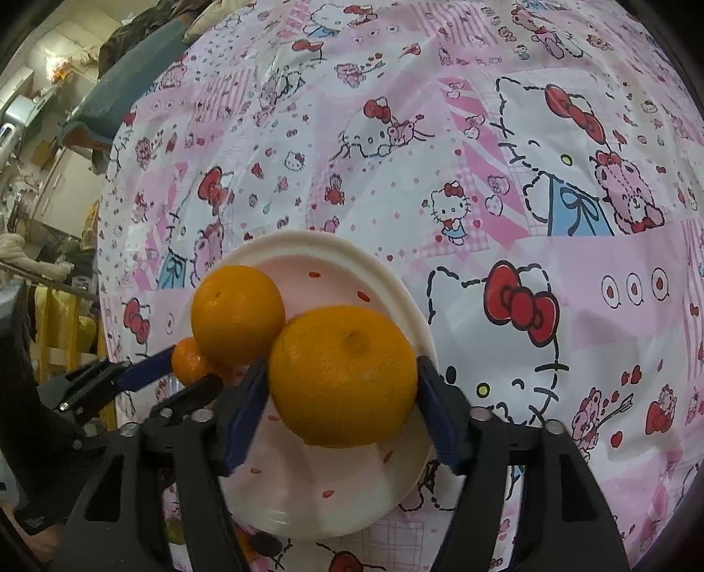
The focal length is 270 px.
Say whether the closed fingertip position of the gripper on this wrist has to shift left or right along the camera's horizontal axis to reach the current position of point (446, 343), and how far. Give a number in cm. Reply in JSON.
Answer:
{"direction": "right", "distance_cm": 5.3}

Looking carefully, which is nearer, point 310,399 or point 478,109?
point 310,399

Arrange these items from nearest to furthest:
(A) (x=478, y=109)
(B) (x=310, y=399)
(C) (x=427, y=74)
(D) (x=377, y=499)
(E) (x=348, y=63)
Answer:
(B) (x=310, y=399) < (D) (x=377, y=499) < (A) (x=478, y=109) < (C) (x=427, y=74) < (E) (x=348, y=63)

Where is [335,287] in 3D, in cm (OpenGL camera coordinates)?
(-0.3, 0.3, -16.2)

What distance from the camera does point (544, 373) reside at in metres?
0.101

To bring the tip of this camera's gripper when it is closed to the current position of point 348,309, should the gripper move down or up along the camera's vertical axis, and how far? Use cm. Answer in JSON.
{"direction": "up", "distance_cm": 3.0}

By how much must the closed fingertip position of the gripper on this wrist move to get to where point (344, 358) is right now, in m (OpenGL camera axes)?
(0.000, 0.015, 0.040)

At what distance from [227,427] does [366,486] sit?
0.317ft

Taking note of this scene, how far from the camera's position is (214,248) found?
0.211 m

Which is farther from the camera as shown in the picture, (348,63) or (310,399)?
(348,63)

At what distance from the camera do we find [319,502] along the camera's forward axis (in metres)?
0.130

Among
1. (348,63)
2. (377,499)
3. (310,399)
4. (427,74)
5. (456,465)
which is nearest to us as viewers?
(456,465)

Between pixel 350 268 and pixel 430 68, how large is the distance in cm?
19.5

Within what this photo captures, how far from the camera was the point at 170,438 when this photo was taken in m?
0.064

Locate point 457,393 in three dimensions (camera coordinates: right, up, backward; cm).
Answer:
(4.1, -3.6, -8.6)

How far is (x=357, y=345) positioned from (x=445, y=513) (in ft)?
0.373

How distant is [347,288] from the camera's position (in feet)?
0.520

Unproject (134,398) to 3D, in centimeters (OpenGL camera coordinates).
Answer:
(-20.9, -10.7, -20.1)

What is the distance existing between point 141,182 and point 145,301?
7.45 inches

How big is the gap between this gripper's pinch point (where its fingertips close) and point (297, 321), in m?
0.040

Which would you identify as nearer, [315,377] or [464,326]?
[315,377]

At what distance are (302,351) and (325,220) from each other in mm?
112

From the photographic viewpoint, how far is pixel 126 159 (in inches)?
10.86

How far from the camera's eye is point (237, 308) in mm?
143

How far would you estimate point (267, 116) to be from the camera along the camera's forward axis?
23.1 cm

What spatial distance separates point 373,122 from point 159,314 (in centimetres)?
25.5

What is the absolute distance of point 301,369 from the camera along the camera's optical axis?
0.090 metres
